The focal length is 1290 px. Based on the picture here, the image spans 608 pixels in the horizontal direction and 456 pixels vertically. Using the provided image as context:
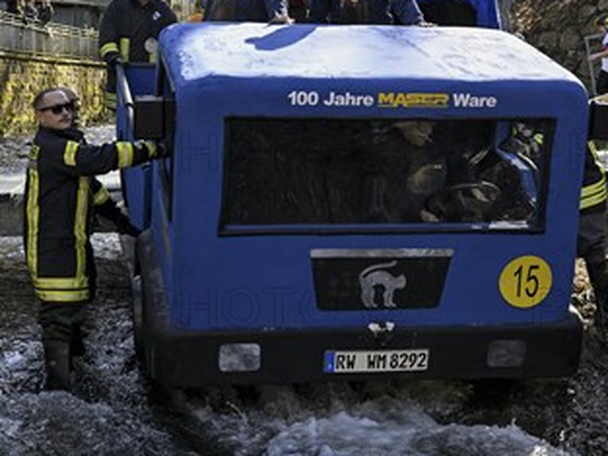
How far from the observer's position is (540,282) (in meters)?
6.69

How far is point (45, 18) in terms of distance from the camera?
4155cm

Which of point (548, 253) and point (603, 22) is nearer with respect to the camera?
point (548, 253)

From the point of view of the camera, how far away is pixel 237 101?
6.14 meters

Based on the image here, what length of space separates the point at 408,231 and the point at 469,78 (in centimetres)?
82

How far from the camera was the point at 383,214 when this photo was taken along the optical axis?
6.51 meters

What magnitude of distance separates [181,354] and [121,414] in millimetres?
819

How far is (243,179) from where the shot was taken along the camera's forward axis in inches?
249

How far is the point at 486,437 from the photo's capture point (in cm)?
660

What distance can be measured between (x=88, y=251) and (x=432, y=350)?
2027 millimetres

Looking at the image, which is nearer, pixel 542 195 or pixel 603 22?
pixel 542 195

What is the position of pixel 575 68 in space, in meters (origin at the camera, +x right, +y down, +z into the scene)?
(4.82, -2.82, 22.71)

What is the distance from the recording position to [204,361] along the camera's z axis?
21.2ft

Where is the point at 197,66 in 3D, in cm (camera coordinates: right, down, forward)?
(-52, -79, 633)

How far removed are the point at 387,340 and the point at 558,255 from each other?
100 centimetres

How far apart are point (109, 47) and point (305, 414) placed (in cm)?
443

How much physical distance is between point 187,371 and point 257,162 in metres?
1.10

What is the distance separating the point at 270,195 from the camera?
21.0ft

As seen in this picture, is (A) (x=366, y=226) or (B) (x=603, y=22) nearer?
(A) (x=366, y=226)

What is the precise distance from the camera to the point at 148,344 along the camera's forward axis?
264 inches

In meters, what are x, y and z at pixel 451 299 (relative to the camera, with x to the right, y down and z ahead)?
(0.75, 0.37, 6.60)
